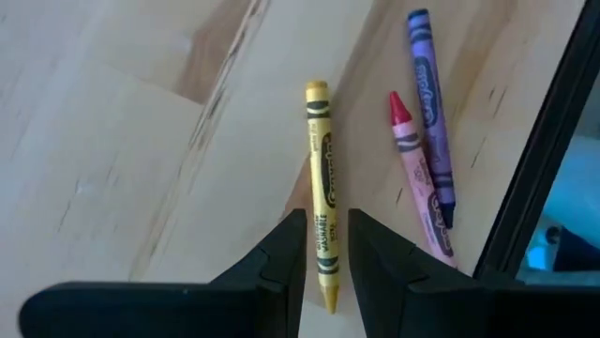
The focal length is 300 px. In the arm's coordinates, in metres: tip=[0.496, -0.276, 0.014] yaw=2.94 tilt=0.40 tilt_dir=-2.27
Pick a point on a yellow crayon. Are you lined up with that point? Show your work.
Yellow crayon: at (321, 178)
Spot straight below the gripper: (326, 222)
Gap right in the image ≈ -0.002 m
Gap up in the image ≈ 0.017 m
Image right, in the arm's axes = (cos(yaw), sin(yaw)) = (cos(2.94), sin(2.94)) = (-0.980, 0.200)
Image up, in the arm's axes = (-sin(yaw), cos(yaw)) = (-0.200, -0.980)
Move = gap right · image right + gap up · image up = -0.002 · (-0.980, 0.200) + 0.017 · (-0.200, -0.980) = (-0.001, -0.017) m
New position = tip + move = (0.496, -0.276) + (-0.001, -0.017) = (0.495, -0.293) m
Length of the move = √((-0.001)² + (-0.017)²) = 0.017 m
Lined up (within 0.02 m)? 0.017 < 0.02, so yes
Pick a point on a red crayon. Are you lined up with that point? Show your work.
Red crayon: at (412, 163)
Spot straight below the gripper: (326, 222)
Gap right in the image ≈ 0.038 m
Gap up in the image ≈ 0.022 m
Image right, in the arm's axes = (cos(yaw), sin(yaw)) = (cos(2.94), sin(2.94)) = (-0.980, 0.200)
Image up, in the arm's axes = (-sin(yaw), cos(yaw)) = (-0.200, -0.980)
Move = gap right · image right + gap up · image up = 0.038 · (-0.980, 0.200) + 0.022 · (-0.200, -0.980) = (-0.042, -0.014) m
New position = tip + move = (0.496, -0.276) + (-0.042, -0.014) = (0.454, -0.290) m
Length of the move = √((-0.042)² + (-0.014)²) = 0.044 m
Lined up (within 0.02 m)? 0.044 ≥ 0.02, so no
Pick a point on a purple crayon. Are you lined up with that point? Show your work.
Purple crayon: at (430, 104)
Spot straight below the gripper: (326, 222)
Gap right in the image ≈ 0.045 m
Gap up in the image ≈ 0.047 m
Image right, in the arm's axes = (cos(yaw), sin(yaw)) = (cos(2.94), sin(2.94)) = (-0.980, 0.200)
Image up, in the arm's axes = (-sin(yaw), cos(yaw)) = (-0.200, -0.980)
Move = gap right · image right + gap up · image up = 0.045 · (-0.980, 0.200) + 0.047 · (-0.200, -0.980) = (-0.053, -0.037) m
New position = tip + move = (0.496, -0.276) + (-0.053, -0.037) = (0.443, -0.313) m
Length of the move = √((-0.053)² + (-0.037)²) = 0.065 m
Lined up (within 0.02 m)? 0.065 ≥ 0.02, so no
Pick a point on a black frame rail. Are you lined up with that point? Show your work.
Black frame rail: at (534, 160)
Spot straight below the gripper: (326, 222)
Gap right in the image ≈ 0.104 m
Gap up in the image ≈ 0.024 m
Image right, in the arm's axes = (cos(yaw), sin(yaw)) = (cos(2.94), sin(2.94)) = (-0.980, 0.200)
Image up, in the arm's axes = (-sin(yaw), cos(yaw)) = (-0.200, -0.980)
Move = gap right · image right + gap up · image up = 0.104 · (-0.980, 0.200) + 0.024 · (-0.200, -0.980) = (-0.107, -0.003) m
New position = tip + move = (0.496, -0.276) + (-0.107, -0.003) = (0.389, -0.279) m
Length of the move = √((-0.107)² + (-0.003)²) = 0.107 m
Lined up (within 0.02 m)? 0.107 ≥ 0.02, so no
